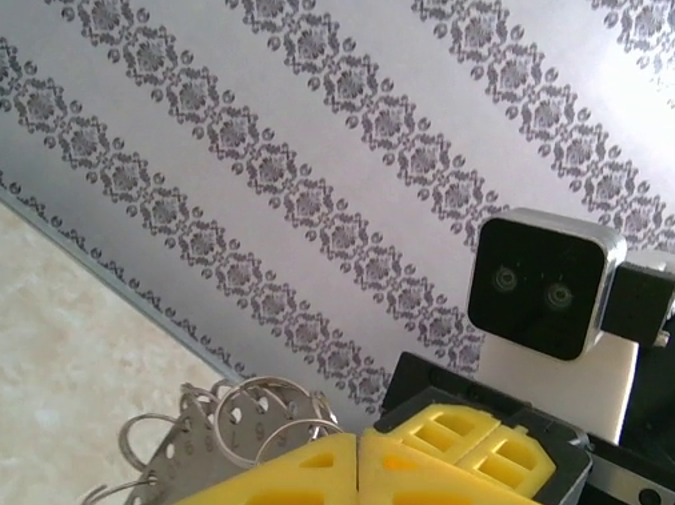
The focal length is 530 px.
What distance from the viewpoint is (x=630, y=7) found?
1.783 feet

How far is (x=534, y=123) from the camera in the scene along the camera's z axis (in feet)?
1.942

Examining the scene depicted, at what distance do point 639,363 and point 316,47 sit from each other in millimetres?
475

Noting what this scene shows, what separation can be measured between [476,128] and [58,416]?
1.660ft

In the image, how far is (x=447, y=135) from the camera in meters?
0.602

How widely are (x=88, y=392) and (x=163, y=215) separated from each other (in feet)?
0.826

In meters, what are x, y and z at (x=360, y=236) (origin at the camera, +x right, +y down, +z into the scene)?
(0.029, -0.020, 0.652)

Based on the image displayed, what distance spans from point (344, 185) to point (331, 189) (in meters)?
0.017

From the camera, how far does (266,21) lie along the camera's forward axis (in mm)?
571

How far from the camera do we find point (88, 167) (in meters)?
0.639

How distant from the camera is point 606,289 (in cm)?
15.4

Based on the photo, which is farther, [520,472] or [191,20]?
[191,20]

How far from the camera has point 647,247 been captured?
64.1cm

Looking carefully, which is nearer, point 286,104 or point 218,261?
point 286,104

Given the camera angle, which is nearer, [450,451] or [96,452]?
[450,451]

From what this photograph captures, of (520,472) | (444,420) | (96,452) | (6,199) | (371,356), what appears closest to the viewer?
(520,472)

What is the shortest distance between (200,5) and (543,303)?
53.6 cm

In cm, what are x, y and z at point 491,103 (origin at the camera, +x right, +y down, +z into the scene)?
(17.3, -16.7, 58.7)

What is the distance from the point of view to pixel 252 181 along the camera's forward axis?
2.084 feet

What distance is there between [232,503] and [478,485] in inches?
1.31

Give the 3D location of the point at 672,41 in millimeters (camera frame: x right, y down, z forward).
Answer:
(359, -226, 552)

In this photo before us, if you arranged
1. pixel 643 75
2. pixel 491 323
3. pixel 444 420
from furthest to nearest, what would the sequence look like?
pixel 643 75 > pixel 491 323 > pixel 444 420

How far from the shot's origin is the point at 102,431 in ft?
1.484
